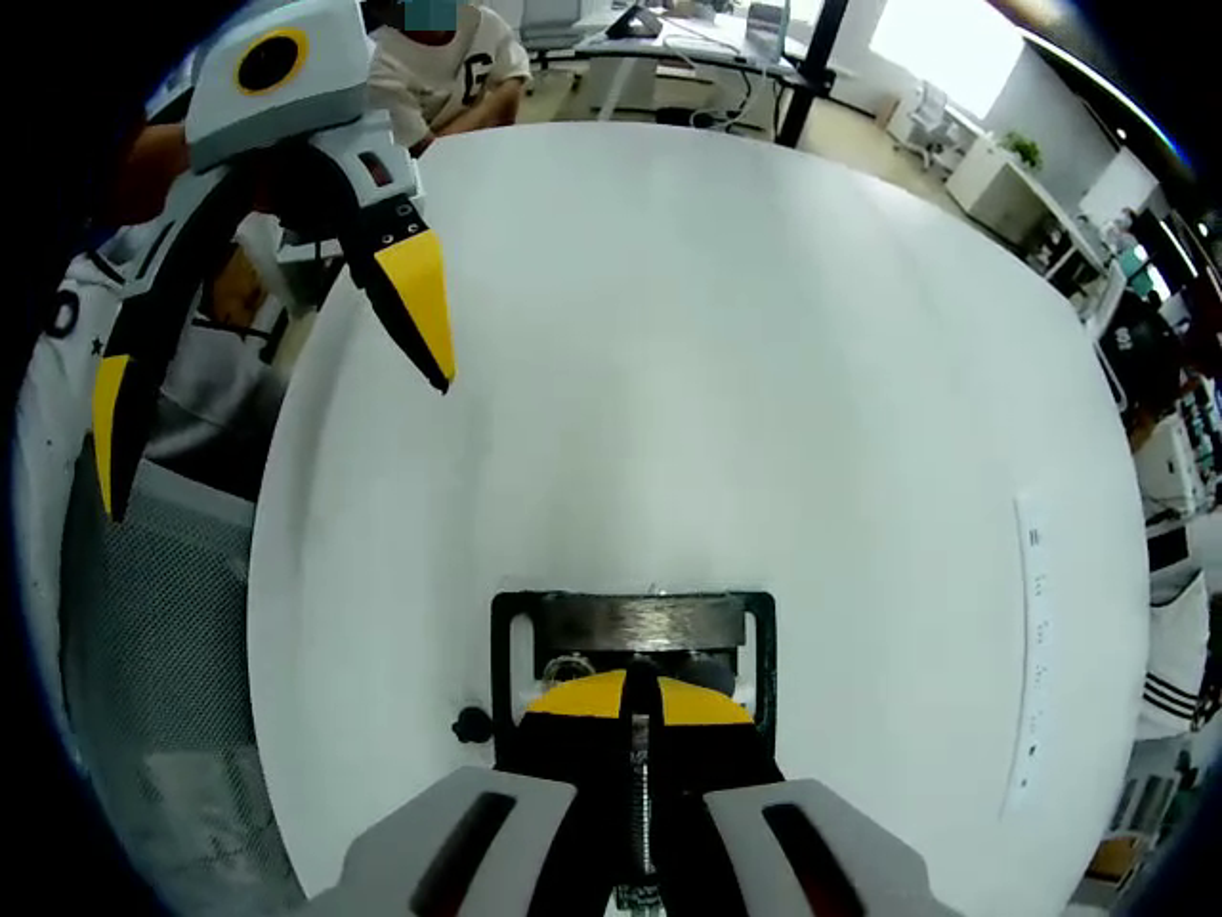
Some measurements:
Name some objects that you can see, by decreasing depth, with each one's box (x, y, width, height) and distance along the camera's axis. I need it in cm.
1. white office desk: [248, 124, 900, 793], 22.8 cm
2. small black knob: [451, 707, 42, 36], 15.5 cm

